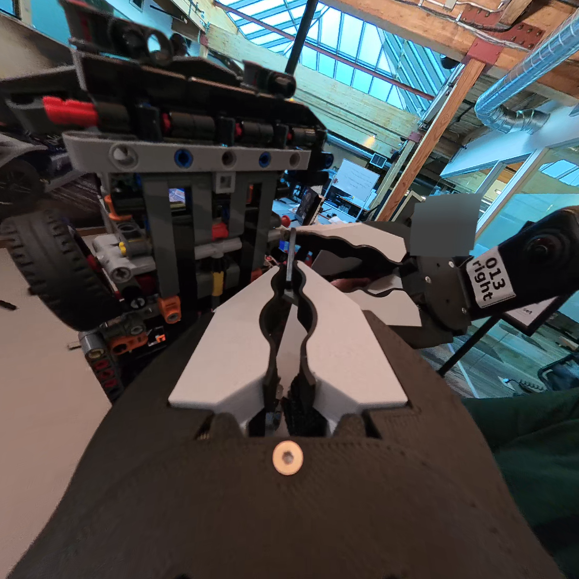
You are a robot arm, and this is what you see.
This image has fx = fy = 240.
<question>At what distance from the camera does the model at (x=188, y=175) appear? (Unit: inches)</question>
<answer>3.2 inches.</answer>
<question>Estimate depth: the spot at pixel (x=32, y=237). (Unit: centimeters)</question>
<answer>I'd say 7.4 centimeters.</answer>
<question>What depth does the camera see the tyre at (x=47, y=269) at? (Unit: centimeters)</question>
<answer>The tyre at (x=47, y=269) sits about 7.4 centimeters away.</answer>
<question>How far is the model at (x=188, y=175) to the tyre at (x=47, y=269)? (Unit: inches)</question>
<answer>Around 2.0 inches, point to point.</answer>
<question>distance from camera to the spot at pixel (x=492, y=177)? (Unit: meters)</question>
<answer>The spot at pixel (x=492, y=177) sits about 4.086 meters away.</answer>
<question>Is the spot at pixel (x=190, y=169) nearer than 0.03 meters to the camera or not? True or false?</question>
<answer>False.</answer>
